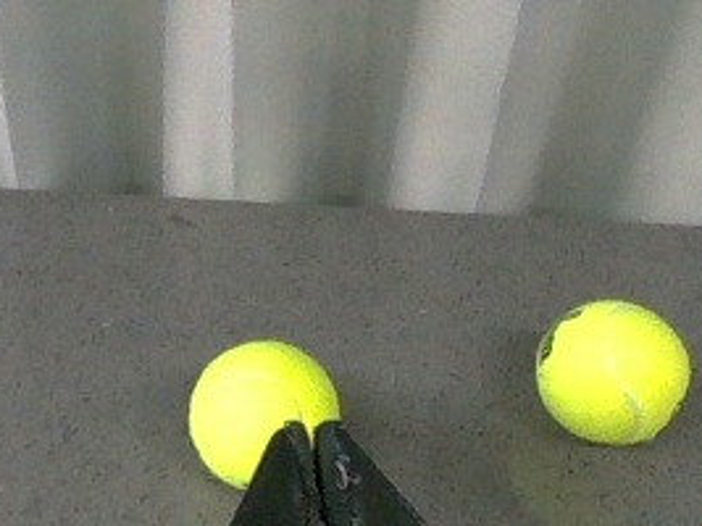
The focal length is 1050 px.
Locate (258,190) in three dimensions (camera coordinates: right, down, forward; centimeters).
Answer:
(-6.0, -4.7, 67.6)

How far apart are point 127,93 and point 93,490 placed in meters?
0.282

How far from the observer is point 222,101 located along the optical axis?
0.629 meters

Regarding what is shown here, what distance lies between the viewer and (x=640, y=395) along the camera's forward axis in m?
0.504

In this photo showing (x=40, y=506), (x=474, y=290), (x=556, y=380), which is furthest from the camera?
(x=474, y=290)

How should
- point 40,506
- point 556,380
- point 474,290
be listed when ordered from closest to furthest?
point 40,506 < point 556,380 < point 474,290

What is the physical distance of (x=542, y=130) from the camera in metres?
0.669

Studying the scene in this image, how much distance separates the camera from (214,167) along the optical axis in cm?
66.0

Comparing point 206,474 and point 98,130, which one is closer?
point 206,474

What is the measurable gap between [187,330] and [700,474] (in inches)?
10.36

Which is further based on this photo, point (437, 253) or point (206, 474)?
point (437, 253)

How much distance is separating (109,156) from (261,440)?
30.1 cm

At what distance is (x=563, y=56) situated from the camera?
0.640 meters

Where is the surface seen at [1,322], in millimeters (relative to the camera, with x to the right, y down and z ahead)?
(-190, 32, 552)

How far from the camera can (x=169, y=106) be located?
0.638m

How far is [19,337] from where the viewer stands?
0.544m

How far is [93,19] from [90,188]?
0.392 ft

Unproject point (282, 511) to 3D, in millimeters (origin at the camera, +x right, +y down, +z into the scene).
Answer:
(-6, 20, 84)

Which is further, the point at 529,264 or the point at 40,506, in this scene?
the point at 529,264

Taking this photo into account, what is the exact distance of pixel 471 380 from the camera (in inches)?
22.21

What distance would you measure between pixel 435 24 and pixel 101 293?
0.245 metres

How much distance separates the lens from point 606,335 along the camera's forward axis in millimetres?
512

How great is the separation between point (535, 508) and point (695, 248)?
0.897 feet
